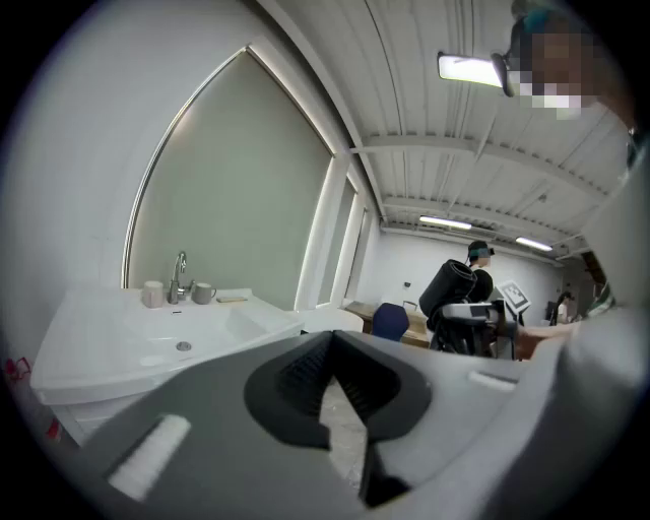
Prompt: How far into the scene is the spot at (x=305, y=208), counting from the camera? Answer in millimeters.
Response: 1632mm

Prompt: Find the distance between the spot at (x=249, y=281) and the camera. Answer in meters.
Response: 1.150m

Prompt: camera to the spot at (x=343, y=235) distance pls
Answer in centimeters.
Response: 271.5cm

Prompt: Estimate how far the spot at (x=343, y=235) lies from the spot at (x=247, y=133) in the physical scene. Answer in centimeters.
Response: 212.5cm

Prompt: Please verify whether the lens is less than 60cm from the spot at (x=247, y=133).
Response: no

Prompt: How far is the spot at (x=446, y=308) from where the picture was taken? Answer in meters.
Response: 0.205m

